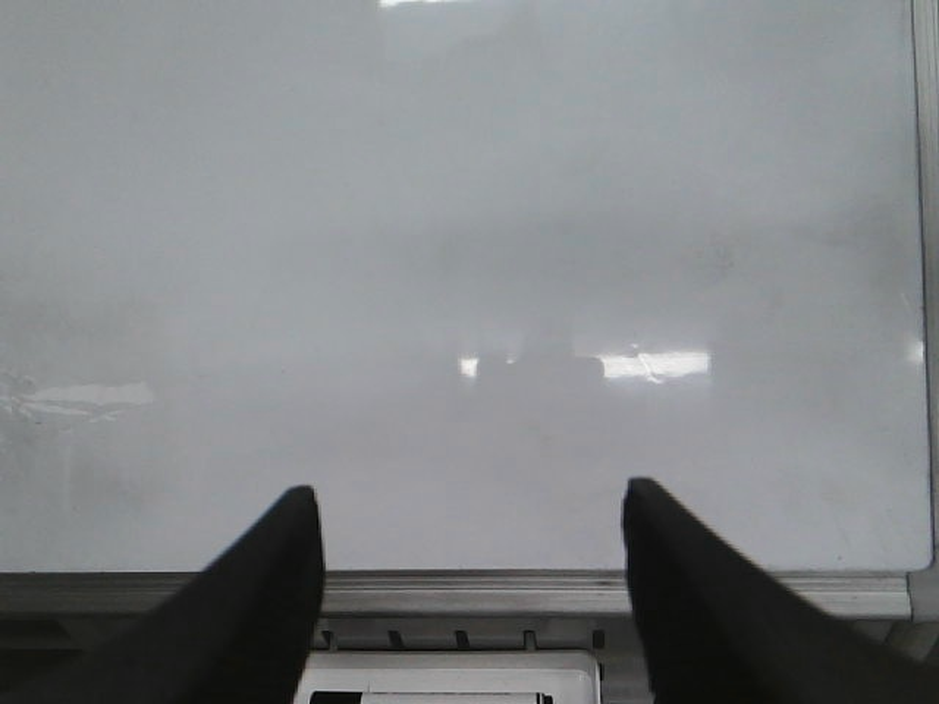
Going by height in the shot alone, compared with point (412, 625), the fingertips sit higher.
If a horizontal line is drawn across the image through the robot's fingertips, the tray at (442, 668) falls below it.
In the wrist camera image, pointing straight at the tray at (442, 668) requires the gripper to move down.
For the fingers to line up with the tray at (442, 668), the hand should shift 0.017 m to the left.
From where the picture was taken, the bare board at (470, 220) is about 0.306 m away.
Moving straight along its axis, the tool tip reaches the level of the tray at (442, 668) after 0.241 m.
